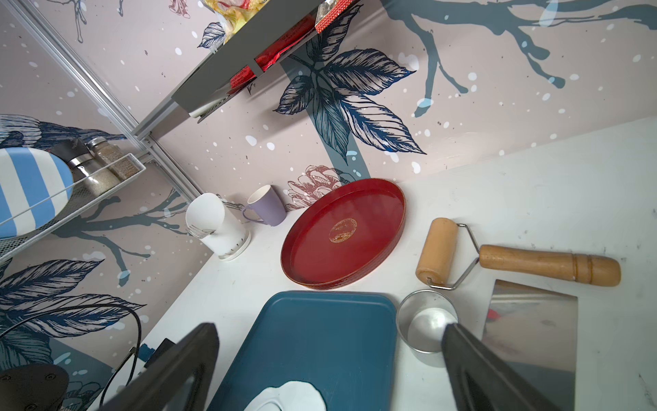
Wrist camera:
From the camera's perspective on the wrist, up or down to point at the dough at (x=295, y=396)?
down
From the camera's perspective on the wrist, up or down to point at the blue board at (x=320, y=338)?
down
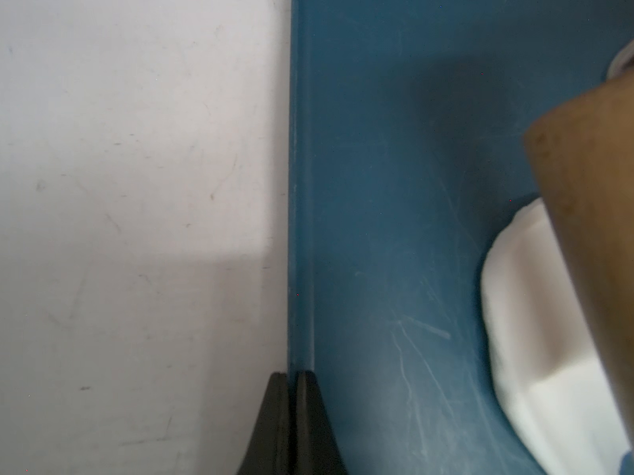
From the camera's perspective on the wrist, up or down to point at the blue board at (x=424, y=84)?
up
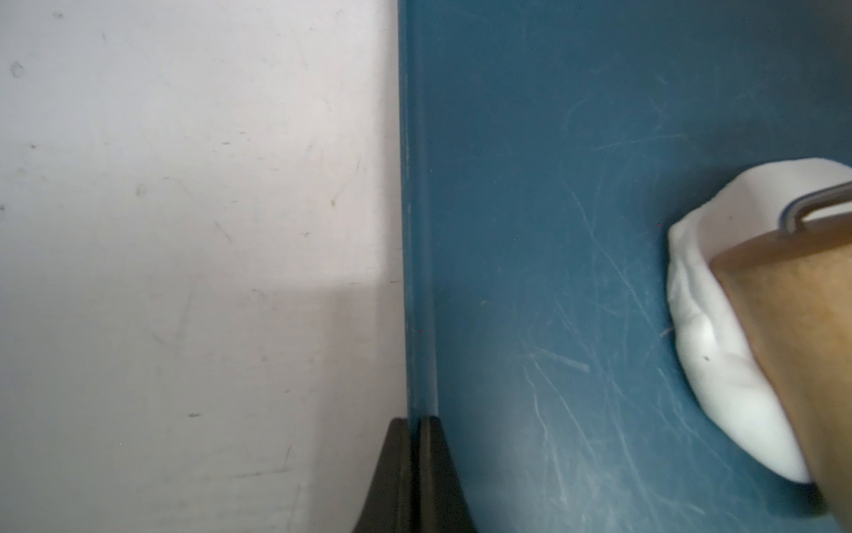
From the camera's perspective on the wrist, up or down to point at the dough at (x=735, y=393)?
up
